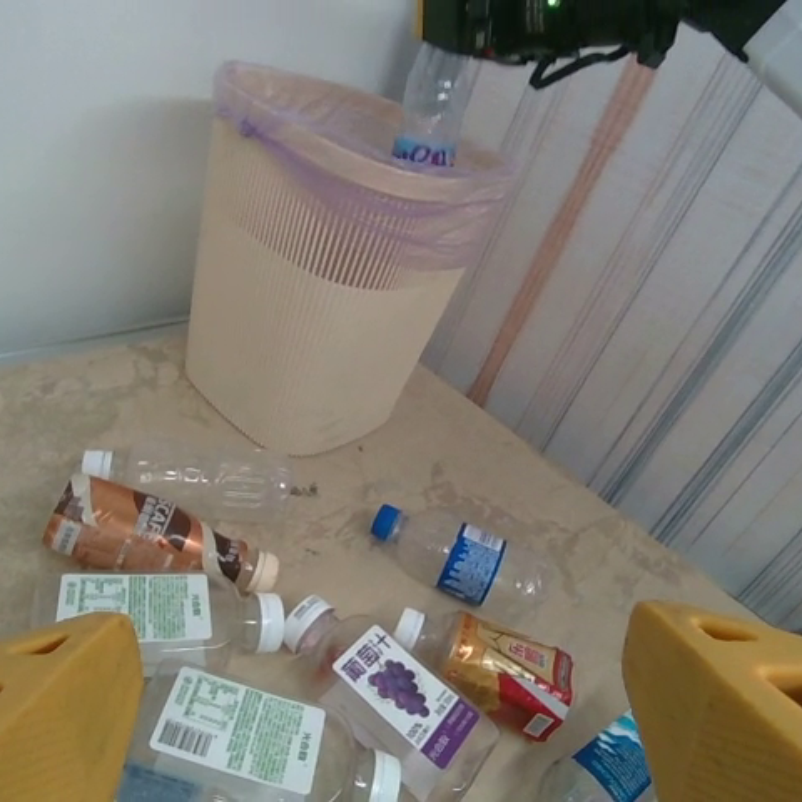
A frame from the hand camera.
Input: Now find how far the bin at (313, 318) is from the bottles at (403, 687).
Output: 29.5 centimetres
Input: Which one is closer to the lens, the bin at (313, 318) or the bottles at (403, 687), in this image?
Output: the bottles
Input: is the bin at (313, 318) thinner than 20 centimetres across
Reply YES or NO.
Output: NO
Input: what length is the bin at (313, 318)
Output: 37.6 centimetres
